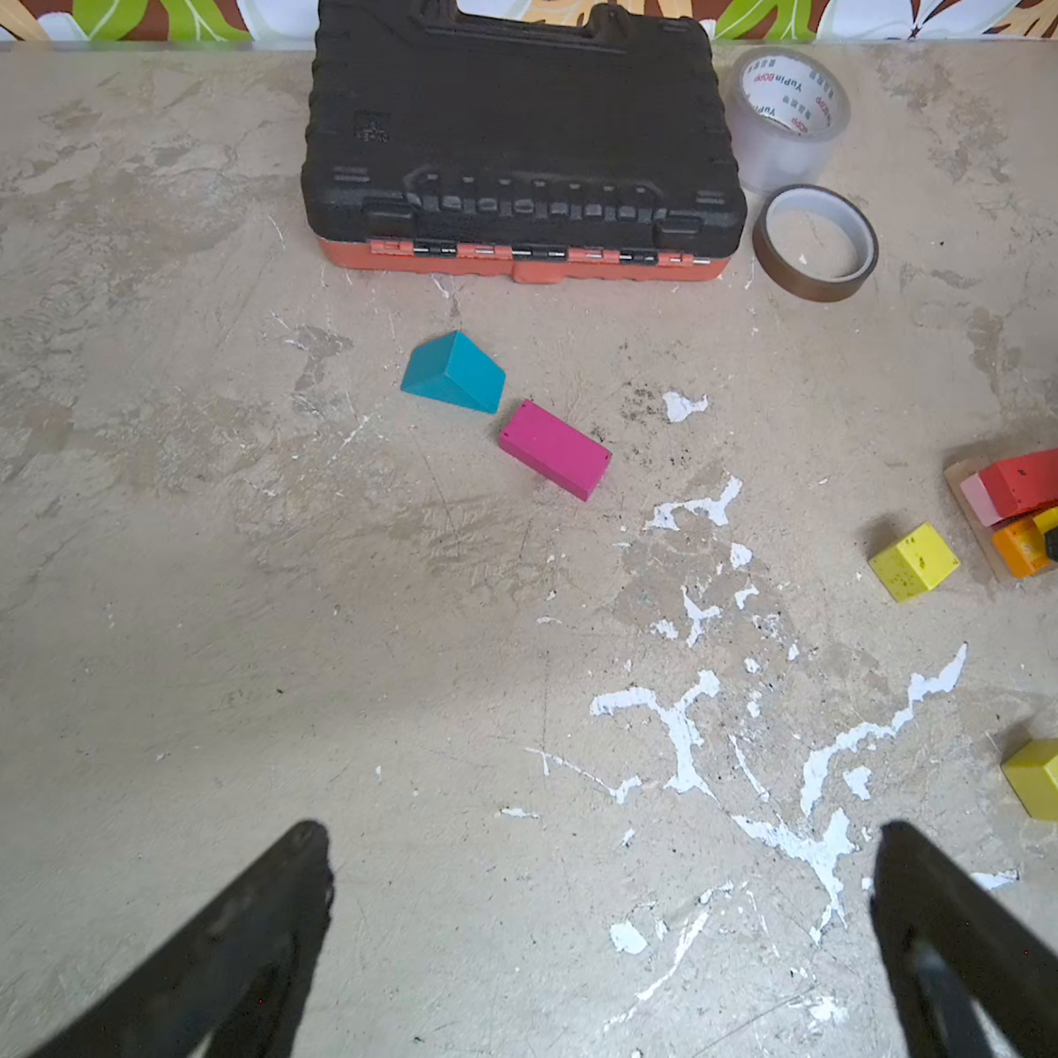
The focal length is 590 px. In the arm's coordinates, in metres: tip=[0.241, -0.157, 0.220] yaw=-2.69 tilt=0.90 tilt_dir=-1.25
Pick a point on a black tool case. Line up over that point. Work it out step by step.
Black tool case: at (521, 137)
Where the gripper would land: (526, 828)
Offset right in the image ≈ -0.024 m
Offset up in the image ≈ 0.354 m
Image right, in the arm's axes = (cos(yaw), sin(yaw)) = (cos(-2.69), sin(-2.69)) = (-0.900, -0.436)
Image up, in the arm's axes = (-sin(yaw), cos(yaw)) = (0.436, -0.900)
Move = offset right · image right + offset up · image up = -0.024 · (-0.900, -0.436) + 0.354 · (0.436, -0.900) = (0.176, -0.308) m
Goal = tip + move = (0.241, -0.157) + (0.176, -0.308) = (0.417, -0.465) m
Distance to move = √(0.176² + (-0.308)²) = 0.355 m
Lined up to begin with (within 0.02 m)? 0.355 ≥ 0.02, so no
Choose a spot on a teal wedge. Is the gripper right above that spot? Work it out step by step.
Teal wedge: at (452, 374)
Where the gripper would land: (526, 828)
Offset right in the image ≈ -0.053 m
Offset up in the image ≈ 0.216 m
Image right, in the arm's axes = (cos(yaw), sin(yaw)) = (cos(-2.69), sin(-2.69)) = (-0.900, -0.436)
Image up, in the arm's axes = (-sin(yaw), cos(yaw)) = (0.436, -0.900)
Move = offset right · image right + offset up · image up = -0.053 · (-0.900, -0.436) + 0.216 · (0.436, -0.900) = (0.142, -0.171) m
Goal = tip + move = (0.241, -0.157) + (0.142, -0.171) = (0.383, -0.328) m
Distance to move = √(0.142² + (-0.171)²) = 0.222 m
Lined up (within 0.02 m)? 0.222 ≥ 0.02, so no
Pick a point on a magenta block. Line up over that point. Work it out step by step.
Magenta block: at (555, 449)
Where the gripper would land: (526, 828)
Offset right in the image ≈ 0.006 m
Offset up in the image ≈ 0.183 m
Image right, in the arm's axes = (cos(yaw), sin(yaw)) = (cos(-2.69), sin(-2.69)) = (-0.900, -0.436)
Image up, in the arm's axes = (-sin(yaw), cos(yaw)) = (0.436, -0.900)
Move = offset right · image right + offset up · image up = 0.006 · (-0.900, -0.436) + 0.183 · (0.436, -0.900) = (0.074, -0.167) m
Goal = tip + move = (0.241, -0.157) + (0.074, -0.167) = (0.315, -0.324) m
Distance to move = √(0.074² + (-0.167)²) = 0.183 m
Lined up to begin with (within 0.02 m)? 0.183 ≥ 0.02, so no
